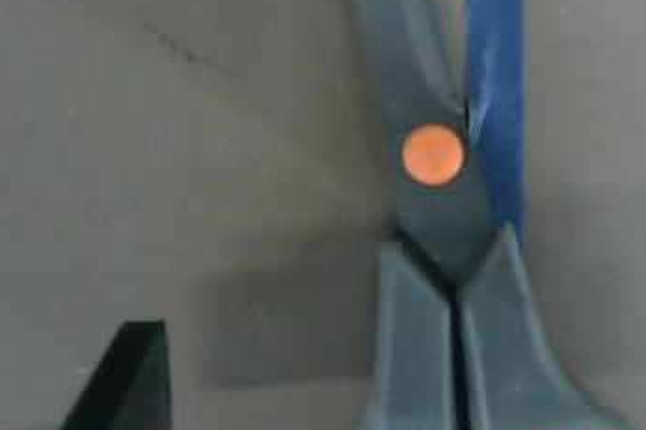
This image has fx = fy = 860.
In this picture, how far from the camera is the scissors in mm? A rough figure will do. Answer in a sentence.

The image puts the scissors at a depth of 148 millimeters.

Lateral offset, tool tip to the scissors in mm? A rough figure will do. Answer in a sentence.

The lateral move that lines the hand up with the scissors is 8 millimeters right.

